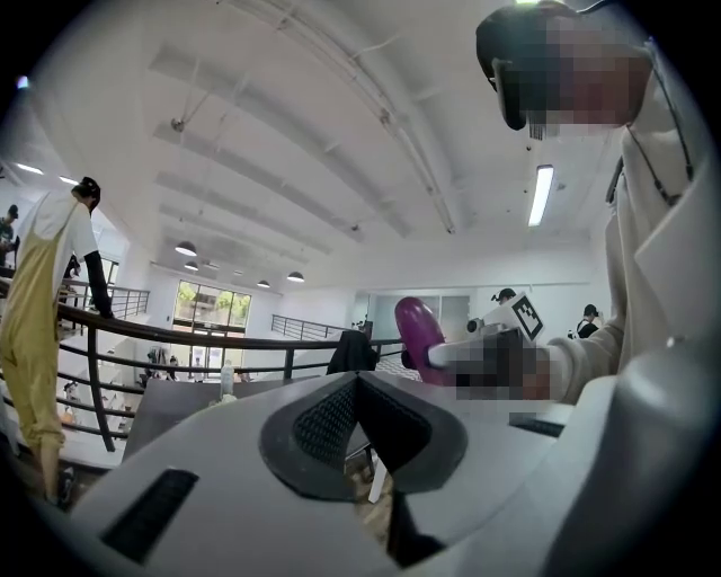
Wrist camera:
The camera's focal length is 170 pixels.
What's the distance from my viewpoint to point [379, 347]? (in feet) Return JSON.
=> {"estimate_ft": 7.5}
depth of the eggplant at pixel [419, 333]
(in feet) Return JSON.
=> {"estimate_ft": 0.6}
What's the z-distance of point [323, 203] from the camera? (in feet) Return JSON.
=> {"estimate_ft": 11.8}
